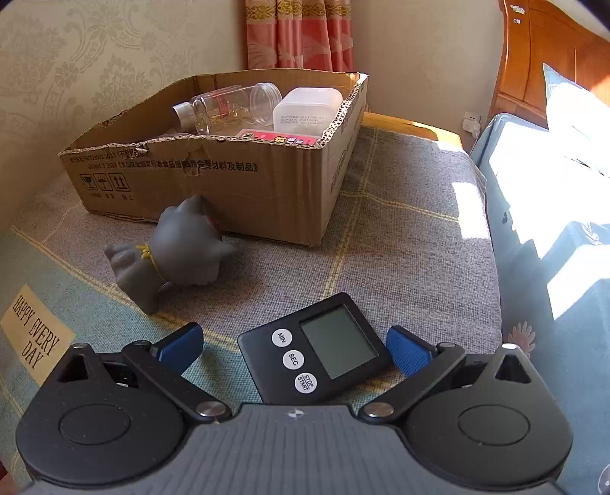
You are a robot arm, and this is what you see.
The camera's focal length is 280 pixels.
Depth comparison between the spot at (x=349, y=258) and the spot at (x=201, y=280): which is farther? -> spot at (x=349, y=258)
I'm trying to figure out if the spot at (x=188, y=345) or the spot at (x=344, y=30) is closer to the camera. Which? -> spot at (x=188, y=345)
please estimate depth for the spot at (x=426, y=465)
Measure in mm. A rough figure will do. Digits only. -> 38
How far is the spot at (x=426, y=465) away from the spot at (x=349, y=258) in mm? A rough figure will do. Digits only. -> 161
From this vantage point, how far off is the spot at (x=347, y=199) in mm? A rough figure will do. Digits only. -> 237
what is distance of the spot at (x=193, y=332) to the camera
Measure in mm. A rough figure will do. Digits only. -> 120
